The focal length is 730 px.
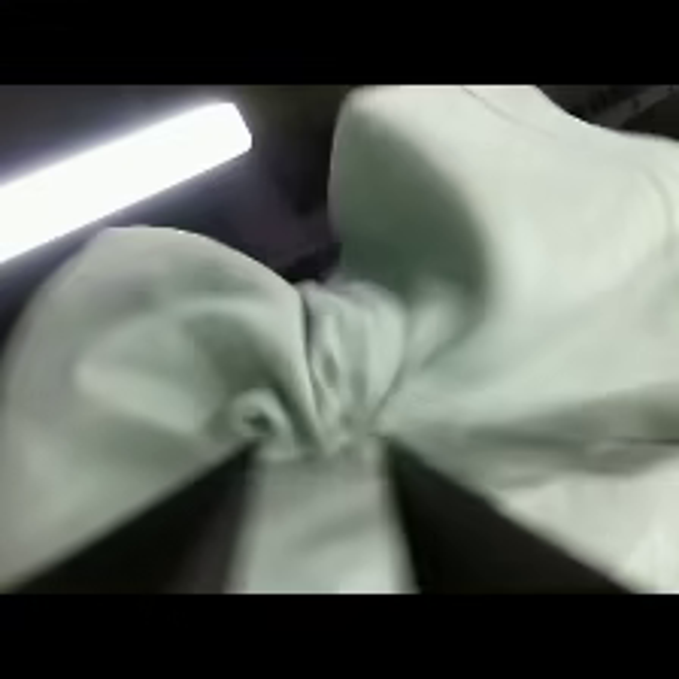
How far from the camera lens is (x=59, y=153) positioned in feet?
1.185

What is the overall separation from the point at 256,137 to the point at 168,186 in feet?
0.202

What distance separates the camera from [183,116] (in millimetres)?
396

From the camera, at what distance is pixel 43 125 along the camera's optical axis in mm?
359

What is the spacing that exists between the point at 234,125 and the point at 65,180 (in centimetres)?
10.1

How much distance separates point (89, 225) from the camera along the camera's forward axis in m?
0.363

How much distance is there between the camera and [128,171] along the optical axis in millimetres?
378

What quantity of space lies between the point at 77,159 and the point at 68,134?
0.013 meters

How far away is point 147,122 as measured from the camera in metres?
0.386

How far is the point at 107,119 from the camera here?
378 millimetres

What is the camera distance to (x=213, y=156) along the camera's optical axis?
40.1cm

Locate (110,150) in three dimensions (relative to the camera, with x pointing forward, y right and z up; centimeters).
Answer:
(37.4, -10.6, 10.4)

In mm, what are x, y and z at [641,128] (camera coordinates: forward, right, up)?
(576, 257, 177)

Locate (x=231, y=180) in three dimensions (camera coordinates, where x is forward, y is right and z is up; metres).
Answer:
(0.403, -0.047, 0.095)

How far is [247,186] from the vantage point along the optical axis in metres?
0.405
